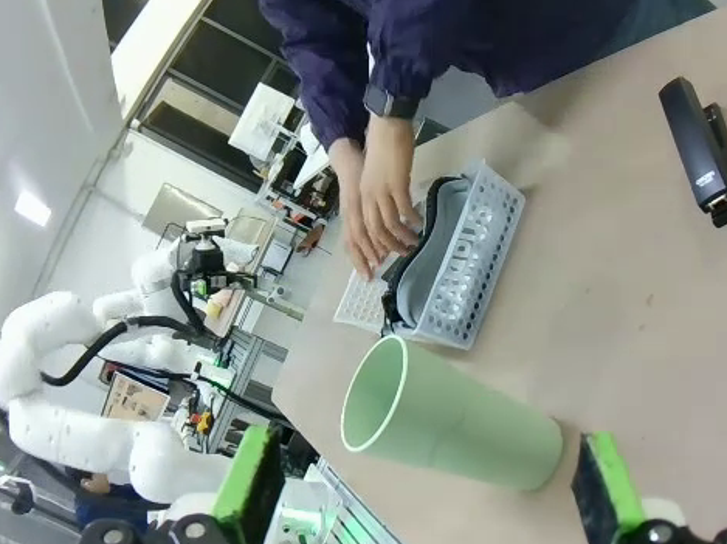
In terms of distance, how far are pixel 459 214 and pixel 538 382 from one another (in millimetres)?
235

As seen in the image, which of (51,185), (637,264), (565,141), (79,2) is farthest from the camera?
(51,185)

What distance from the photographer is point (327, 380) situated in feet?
3.159

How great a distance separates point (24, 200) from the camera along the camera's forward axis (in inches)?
147.88

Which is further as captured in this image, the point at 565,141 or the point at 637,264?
the point at 565,141

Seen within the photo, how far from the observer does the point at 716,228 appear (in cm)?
35.5

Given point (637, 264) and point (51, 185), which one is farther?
point (51, 185)

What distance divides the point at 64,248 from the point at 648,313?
19.609 ft

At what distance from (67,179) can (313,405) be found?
466.7cm

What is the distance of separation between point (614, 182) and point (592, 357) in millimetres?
178

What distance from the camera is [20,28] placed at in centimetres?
239.9

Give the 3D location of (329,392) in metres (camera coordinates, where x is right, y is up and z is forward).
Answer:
(-0.059, -0.205, 0.937)

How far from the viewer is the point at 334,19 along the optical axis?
2.712 ft

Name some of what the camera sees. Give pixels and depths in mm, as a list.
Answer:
- basket (476, 265): 604 mm
- stapler (704, 149): 341 mm
- cup (450, 428): 364 mm

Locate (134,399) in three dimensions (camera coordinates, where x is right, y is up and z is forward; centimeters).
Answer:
(-134.7, -73.9, 304.3)

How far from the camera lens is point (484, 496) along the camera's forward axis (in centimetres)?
46.8

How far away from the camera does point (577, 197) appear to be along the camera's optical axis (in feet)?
1.772

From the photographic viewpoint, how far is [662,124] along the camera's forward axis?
45.7 cm
